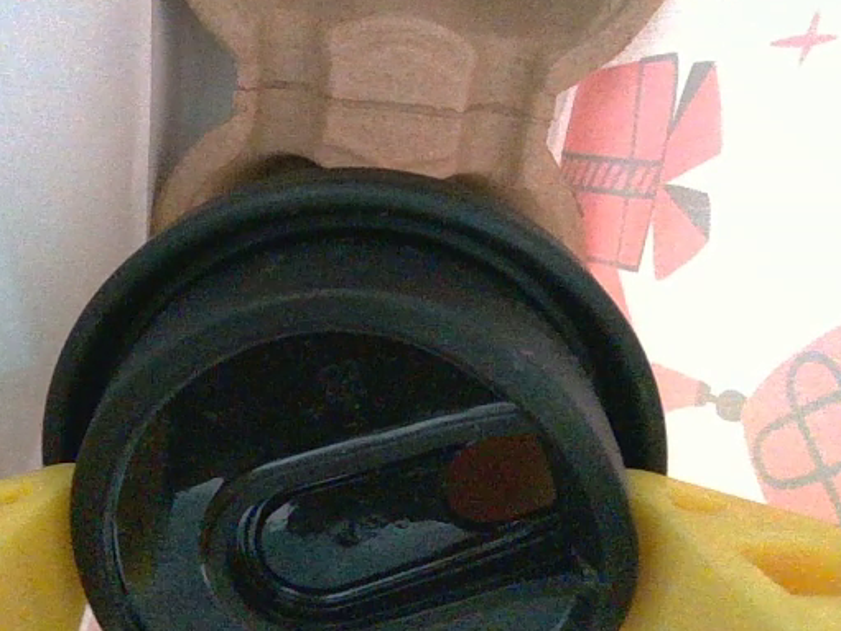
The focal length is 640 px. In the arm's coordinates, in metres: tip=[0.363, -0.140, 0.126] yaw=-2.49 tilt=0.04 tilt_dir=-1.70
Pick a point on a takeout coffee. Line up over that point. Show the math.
Takeout coffee: at (353, 414)
Going straight down, the gripper lands at: (344, 499)
Offset right in the image ≈ 0.001 m
Offset up in the image ≈ 0.021 m
Image right, in the arm's axes = (cos(yaw), sin(yaw)) = (cos(-2.49), sin(-2.49)) = (-0.795, -0.606)
Image up, in the arm's axes = (-sin(yaw), cos(yaw)) = (0.606, -0.795)
Move = offset right * image right + offset up * image up = 0.001 * (-0.795, -0.606) + 0.021 * (0.606, -0.795) = (0.012, -0.017) m
New position = tip + move = (0.363, -0.140) + (0.012, -0.017) = (0.375, -0.157) m
Distance to move = sqrt(0.012^2 + (-0.017)^2) = 0.021 m
Lined up before the move (within 0.02 m)? 0.021 >= 0.02, so no
